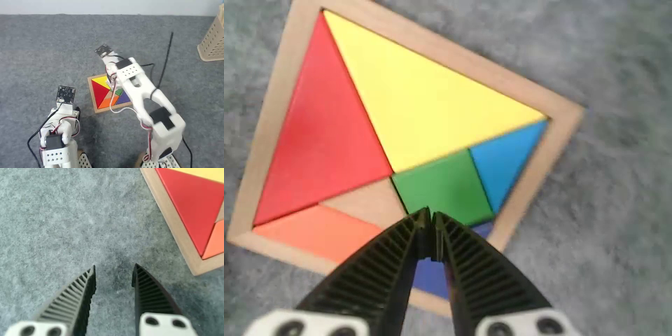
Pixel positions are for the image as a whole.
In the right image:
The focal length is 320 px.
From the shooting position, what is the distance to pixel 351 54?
127 mm

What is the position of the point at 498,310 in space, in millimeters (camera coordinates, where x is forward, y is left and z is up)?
(80, -14, -37)

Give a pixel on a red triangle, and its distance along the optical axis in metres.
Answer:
(321, 139), 0.137 metres

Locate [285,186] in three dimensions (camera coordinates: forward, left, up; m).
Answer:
(0.143, 0.071, -0.010)

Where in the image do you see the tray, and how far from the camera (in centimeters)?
(278, 105), 13.3 centimeters

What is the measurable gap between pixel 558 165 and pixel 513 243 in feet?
0.150

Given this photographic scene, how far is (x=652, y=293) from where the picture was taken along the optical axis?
0.562 feet

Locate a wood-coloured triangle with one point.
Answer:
[368,201]

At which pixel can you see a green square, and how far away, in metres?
(440,185), 0.145 metres

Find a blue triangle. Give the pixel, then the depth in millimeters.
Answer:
(504,157), 143 millimeters

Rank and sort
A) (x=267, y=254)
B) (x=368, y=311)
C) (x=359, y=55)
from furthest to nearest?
(x=267, y=254) → (x=359, y=55) → (x=368, y=311)

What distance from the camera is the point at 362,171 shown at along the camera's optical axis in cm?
14.1

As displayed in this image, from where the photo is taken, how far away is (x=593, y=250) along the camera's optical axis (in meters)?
0.163

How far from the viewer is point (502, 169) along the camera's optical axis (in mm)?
144

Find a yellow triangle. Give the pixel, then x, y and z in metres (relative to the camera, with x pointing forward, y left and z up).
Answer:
[428,105], at (0.134, 0.007, 0.025)

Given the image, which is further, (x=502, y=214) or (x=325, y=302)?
(x=502, y=214)

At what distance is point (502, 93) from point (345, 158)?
0.073 metres

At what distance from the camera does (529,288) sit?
3.38 inches

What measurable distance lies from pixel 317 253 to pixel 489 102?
0.108 metres

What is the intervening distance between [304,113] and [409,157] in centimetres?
4.7

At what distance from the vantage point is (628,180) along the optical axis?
0.152m

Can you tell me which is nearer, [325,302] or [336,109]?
[325,302]

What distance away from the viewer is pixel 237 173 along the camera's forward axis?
5.73 inches
